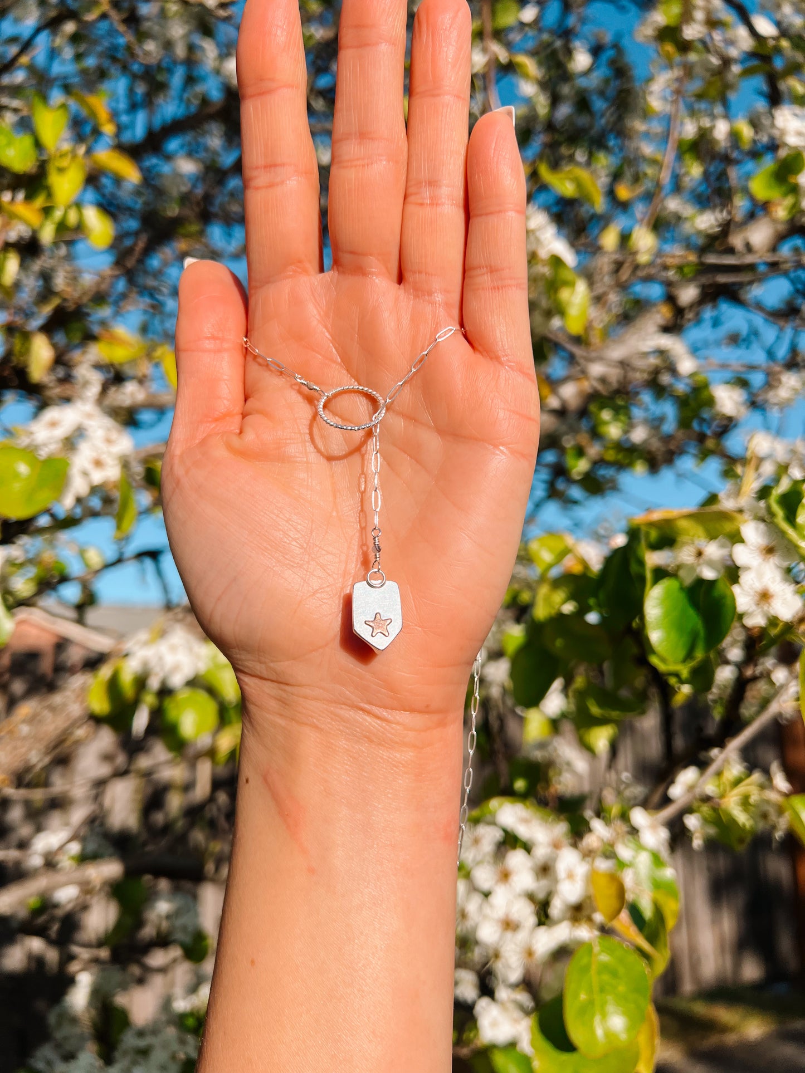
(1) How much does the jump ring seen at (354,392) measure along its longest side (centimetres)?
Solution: I'd guess 1.6 centimetres.
